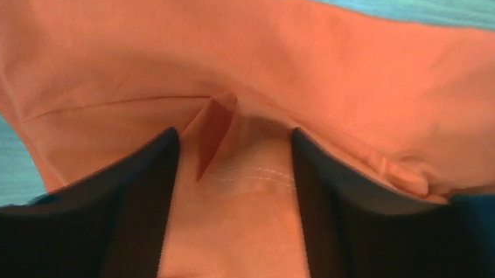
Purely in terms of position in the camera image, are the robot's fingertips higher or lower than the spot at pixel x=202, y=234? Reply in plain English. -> The robot's fingertips are higher in the camera image.
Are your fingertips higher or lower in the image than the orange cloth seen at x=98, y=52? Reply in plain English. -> In the image, the fingertips appear lower than the orange cloth seen at x=98, y=52.
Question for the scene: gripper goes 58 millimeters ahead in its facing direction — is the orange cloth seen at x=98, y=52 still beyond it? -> nope
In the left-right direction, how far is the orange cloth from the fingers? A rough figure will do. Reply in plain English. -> Just about 60 millimeters left.
